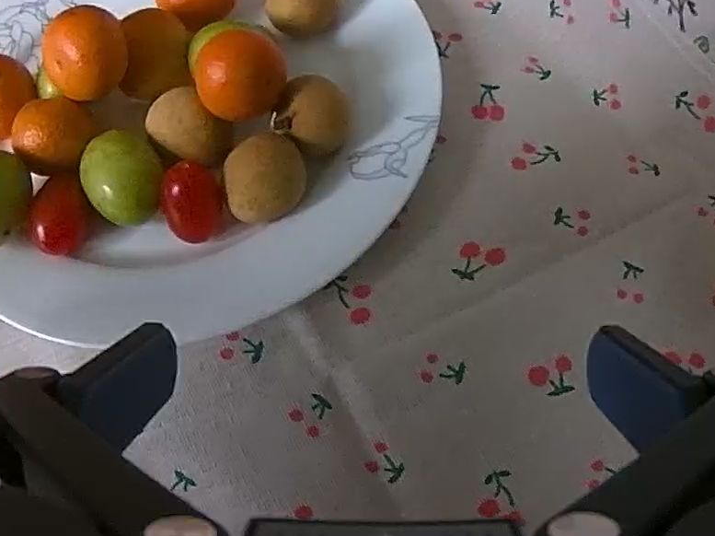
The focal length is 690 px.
Measured lengthwise in real life, which is shorter, the white plate at column 126, row 277 or the kiwi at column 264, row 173?
Options: the kiwi | the white plate
the kiwi
Is the width of the tangerine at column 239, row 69 larger than 5 cm?
Options: No | Yes
No
Holding the camera still, in which sideways direction must the round orange fruit at column 86, row 52 be moved to be centred in the image?
Options: right | left
right
Horizontally, relative to the white plate at column 126, row 277, is the tangerine left or right in the picture?
Options: right | left
right
To get to the kiwi, must the round orange fruit at column 86, row 52 move right or left in the picture?
Options: left | right
right
